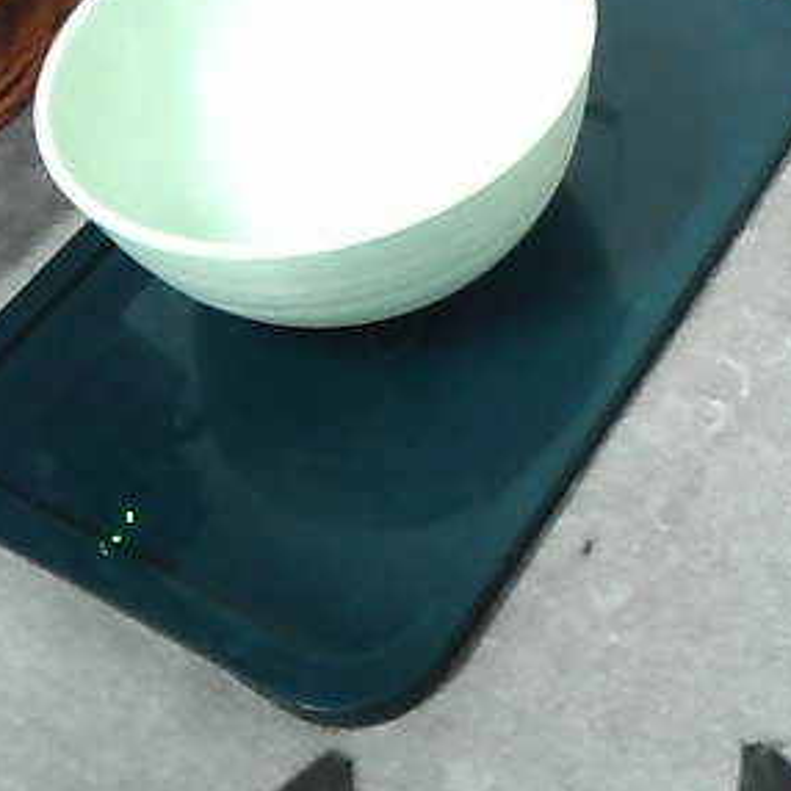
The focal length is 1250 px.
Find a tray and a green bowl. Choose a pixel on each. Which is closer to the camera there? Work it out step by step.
Tray: at (311, 504), depth ≈ 29.7 cm
Green bowl: at (311, 106), depth ≈ 34.6 cm
Comparison: 29.7 < 34.6
Closer: tray
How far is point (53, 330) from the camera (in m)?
0.34
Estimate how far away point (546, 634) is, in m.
0.28
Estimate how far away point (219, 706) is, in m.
0.28
